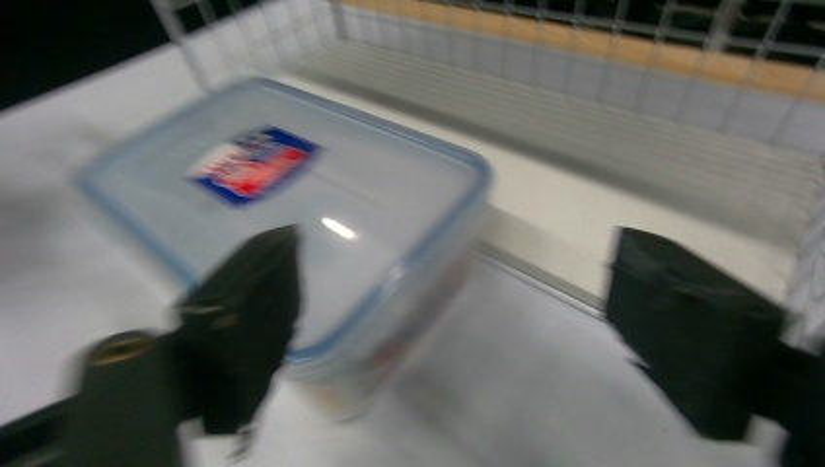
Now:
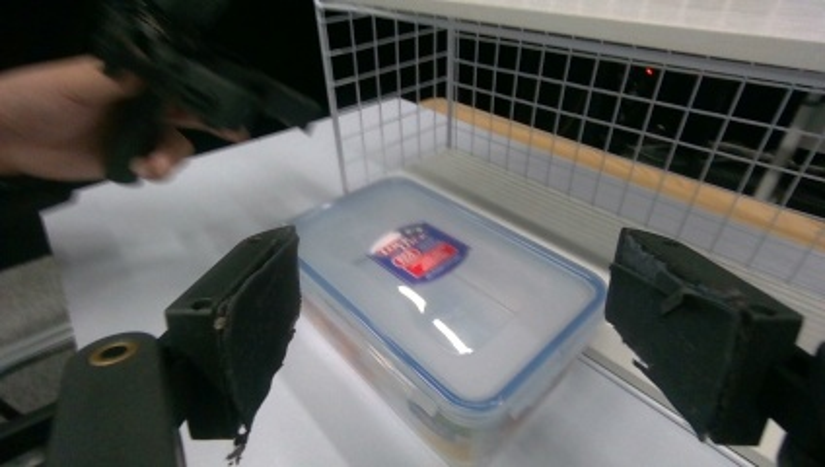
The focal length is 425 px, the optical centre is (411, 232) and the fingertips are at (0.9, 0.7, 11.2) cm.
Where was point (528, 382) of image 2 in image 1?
[374, 312]
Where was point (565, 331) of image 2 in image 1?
[435, 233]
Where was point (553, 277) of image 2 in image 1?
[427, 166]
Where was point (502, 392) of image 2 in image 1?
[339, 327]
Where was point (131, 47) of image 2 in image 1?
out of view
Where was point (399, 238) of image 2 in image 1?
[230, 150]
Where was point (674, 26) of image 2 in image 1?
out of view
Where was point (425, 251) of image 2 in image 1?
[261, 162]
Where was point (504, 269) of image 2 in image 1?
[365, 167]
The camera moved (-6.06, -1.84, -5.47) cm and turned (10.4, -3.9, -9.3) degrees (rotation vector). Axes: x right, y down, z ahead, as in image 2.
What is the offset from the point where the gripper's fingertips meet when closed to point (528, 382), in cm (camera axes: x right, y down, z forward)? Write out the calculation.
Same point in image 1: (374, 312)
Lens distortion: small
Corrected for the turn = (374, 312) rotated by (-10.4, 3.9, 9.3) degrees = (382, 390)
Shift in x = 382 - 528 = -146 px
Pixels from centre = 382 - 411 = -29 px
Depth = (focal length × move right - pixels from centre × move ahead) / shift = (425 × (-6.06) - (-29) × (-5.47)) / (-146) = (-2575.5 - 158.63) / (-146) = -2734.13 / (-146) = 18.7 cm
Right of the camera = (x - centre x) × depth / focal length = (528 - 411) × 18.7 / 425 = 5.1 cm
Down from the camera = (y - centre y) × depth / focal length = (382 - 232) × 18.7 / 425 = 6.6 cm
From the fingertips = (right, down, depth) - fingertips = (5.1, 6.6, 18.7) - (0.9, 0.7, 11.2) = (4.2, 5.9, 7.5) cm
Would closing now pinch that exact spot? no
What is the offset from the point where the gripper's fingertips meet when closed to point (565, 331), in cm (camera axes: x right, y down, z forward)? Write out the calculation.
Same point in image 1: (435, 233)
Lens distortion: small
Corrected for the turn = (435, 233) rotated by (-10.4, 3.9, 9.3) degrees = (458, 317)
Shift in x = 458 - 565 = -107 px
Pixels from centre = 458 - 411 = 47 px
Depth = (focal length × move right - pixels from centre × move ahead) / shift = (425 × (-6.06) - 47 × (-5.47)) / (-107) = (-2575.5 - (-257.09)) / (-107) = -2318.41 / (-107) = 21.7 cm
Right of the camera = (x - centre x) × depth / focal length = (565 - 411) × 21.7 / 425 = 7.9 cm
Down from the camera = (y - centre y) × depth / focal length = (331 - 232) × 21.7 / 425 = 5.1 cm
From the fingertips = (right, down, depth) - fingertips = (7.9, 5.1, 21.7) - (0.9, 0.7, 11.2) = (7.0, 4.4, 10.5) cm
Would closing now pinch that exact spot? no
